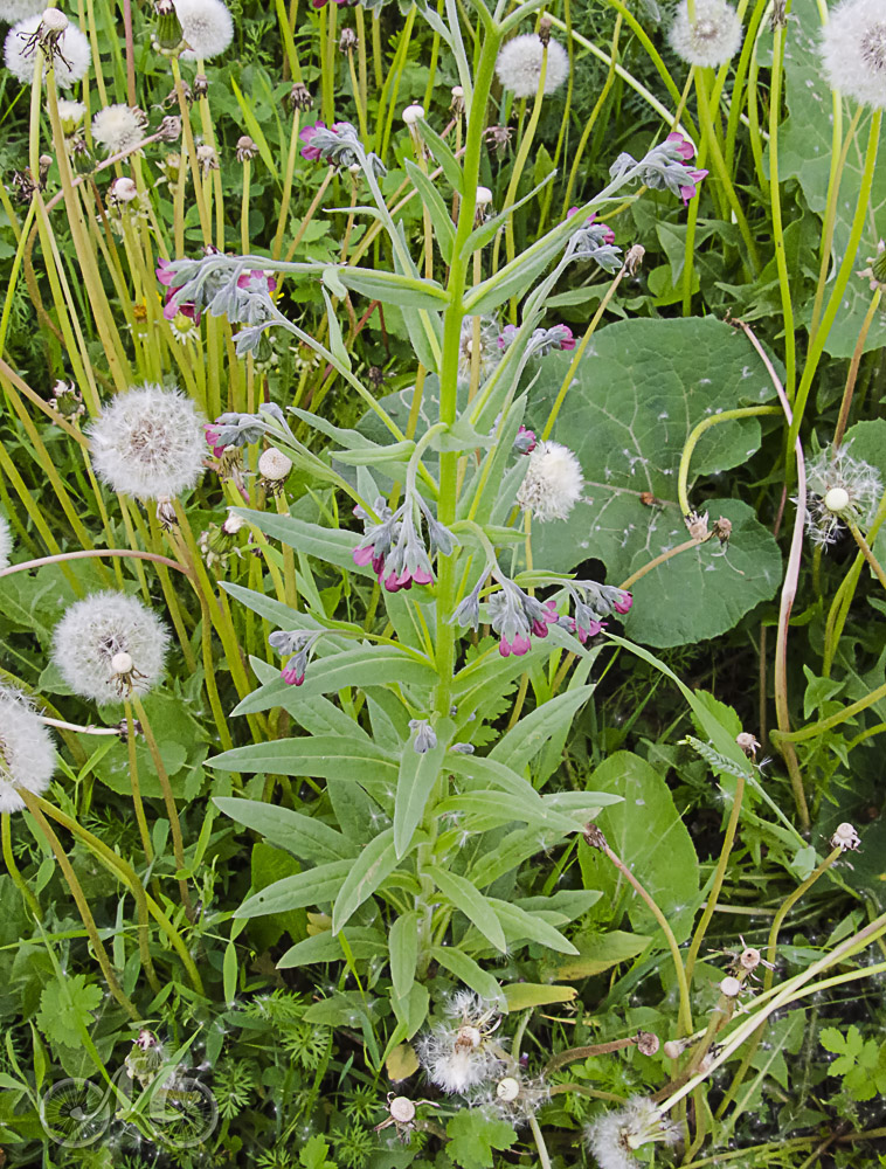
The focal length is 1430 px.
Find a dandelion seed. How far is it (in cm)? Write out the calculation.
Position in the image: (149, 443)
Opposite edges: (89, 434), (203, 451)
Size in the image = sqrt((203 - 89)^2 + (451 - 434)^2) = 115 px
Actual size: about 4.7 cm
Depth = focal length * actual size / size in the image = 1430 * 4.7 / 115 = 58.4 cm
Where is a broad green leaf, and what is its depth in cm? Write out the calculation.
Position in the image: (644, 456)
Opposite edges: (639, 320), (682, 643)
Size in the image = sqrt((682 - 639)^2 + (643 - 320)^2) = 326 px
Actual size: about 15.9 cm
Depth = focal length * actual size / size in the image = 1430 * 15.9 / 326 = 69.7 cm
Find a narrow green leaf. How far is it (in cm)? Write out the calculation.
Position in the image: (288, 829)
Opposite edges: (214, 799), (352, 855)
Size in the image = sqrt((352 - 214)^2 + (855 - 799)^2) = 149 px
Actual size: about 5.7 cm
Depth = focal length * actual size / size in the image = 1430 * 5.7 / 149 = 54.7 cm
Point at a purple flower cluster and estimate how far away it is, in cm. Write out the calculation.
Position in the image: (401, 544)
Opposite edges: (378, 578), (427, 506)
Size in the image = sqrt((427 - 378)^2 + (578 - 506)^2) = 87 px
Actual size: about 2.5 cm
Depth = focal length * actual size / size in the image = 1430 * 2.5 / 87 = 41.1 cm
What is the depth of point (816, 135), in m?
0.75
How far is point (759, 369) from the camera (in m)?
0.70
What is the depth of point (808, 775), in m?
0.65
